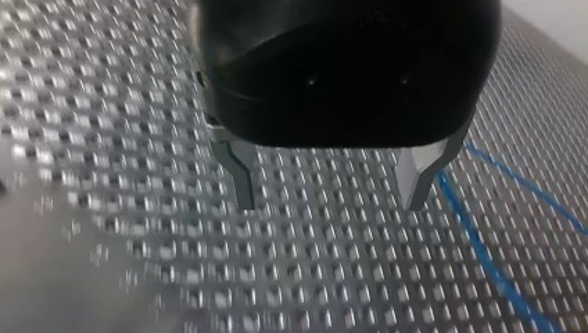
### i need the depth for the point at [423, 301]
[centimeters] Just the number.
26.8

### How far does the point at [65, 208] lie from the point of view of this shot (centimeters)? Just the number.
21.8

### Can you tell how far the point at [262, 280] is from the camera (centimeters)? Just the number.
23.6

### Depth reading at the point at [196, 125] (centimeters)? Just the number.
28.1

### Tell me which of the point at [542, 222] and the point at [110, 178] is more distant from the lens.
point at [542, 222]

